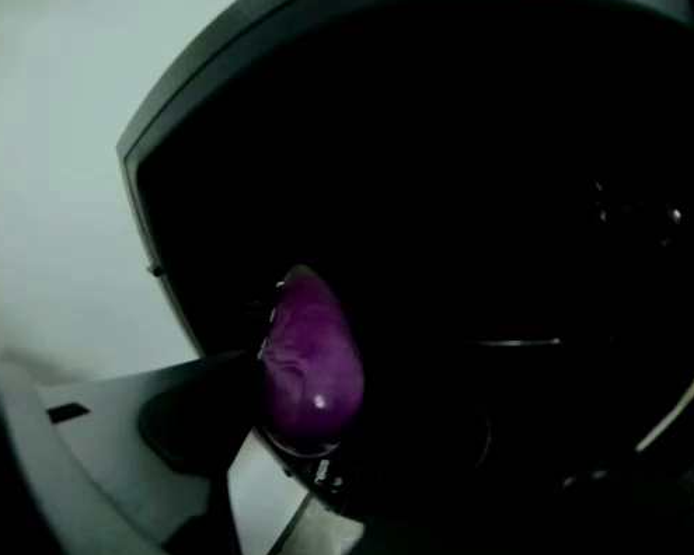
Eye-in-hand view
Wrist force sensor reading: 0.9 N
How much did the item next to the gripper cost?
Can't tell from the photo.
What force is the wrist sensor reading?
0.9 N
The spot at (x=185, y=331) — depth? No need to be exact.
Approx. 0.16 m.
What's the distance to the purple eggplant at pixel (x=311, y=369) from the camera position? No need to be exact.
Approx. 0.08 m.
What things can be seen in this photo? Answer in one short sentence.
A shiny purple eggplant, part of the gripper, a large black object with a dark rim, and a pale surface are in view.
The purple eggplant at pixel (x=311, y=369) from the spot at (x=128, y=230), distance? No need to be exact.
Approx. 0.28 m.
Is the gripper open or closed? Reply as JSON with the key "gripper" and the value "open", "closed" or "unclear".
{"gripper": "unclear"}
